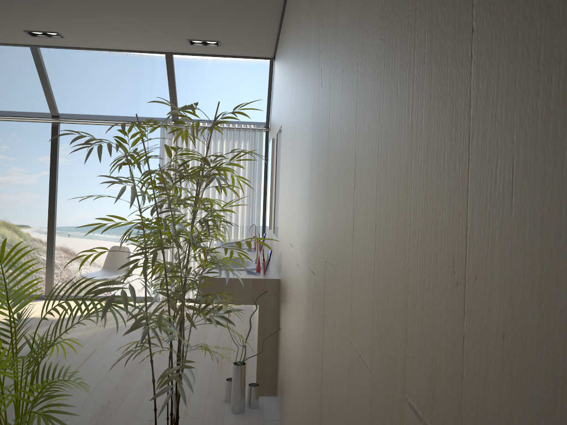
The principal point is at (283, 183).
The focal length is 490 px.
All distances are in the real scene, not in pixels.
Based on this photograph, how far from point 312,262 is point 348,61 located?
78 centimetres

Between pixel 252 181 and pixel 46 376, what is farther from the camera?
pixel 252 181

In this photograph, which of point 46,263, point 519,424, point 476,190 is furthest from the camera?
point 46,263

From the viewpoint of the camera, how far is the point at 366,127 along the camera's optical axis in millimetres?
977

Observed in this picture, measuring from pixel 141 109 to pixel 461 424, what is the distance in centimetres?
1617

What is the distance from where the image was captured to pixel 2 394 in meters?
2.00

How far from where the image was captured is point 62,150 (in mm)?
14941

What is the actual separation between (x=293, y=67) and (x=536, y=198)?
2.45m

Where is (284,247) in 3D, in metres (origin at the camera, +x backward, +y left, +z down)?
(-2.93, -0.01, 0.38)

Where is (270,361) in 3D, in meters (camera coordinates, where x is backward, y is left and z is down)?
(-3.23, 0.09, 1.18)

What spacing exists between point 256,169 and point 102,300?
3.69 meters

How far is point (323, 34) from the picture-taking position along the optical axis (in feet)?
5.31

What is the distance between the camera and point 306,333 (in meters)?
1.79

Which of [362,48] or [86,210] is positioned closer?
[362,48]

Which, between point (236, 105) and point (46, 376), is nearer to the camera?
point (46, 376)

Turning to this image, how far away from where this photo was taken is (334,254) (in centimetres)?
128

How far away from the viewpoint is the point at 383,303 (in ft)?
2.66

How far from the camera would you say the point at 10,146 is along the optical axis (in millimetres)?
14164

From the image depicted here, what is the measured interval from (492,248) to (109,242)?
53.0 ft

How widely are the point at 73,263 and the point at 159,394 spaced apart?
1466 centimetres

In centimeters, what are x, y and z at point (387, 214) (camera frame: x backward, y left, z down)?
(-81, -17, 5)

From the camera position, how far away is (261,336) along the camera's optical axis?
323cm

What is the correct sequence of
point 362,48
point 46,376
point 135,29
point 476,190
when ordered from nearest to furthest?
point 476,190 < point 362,48 < point 46,376 < point 135,29
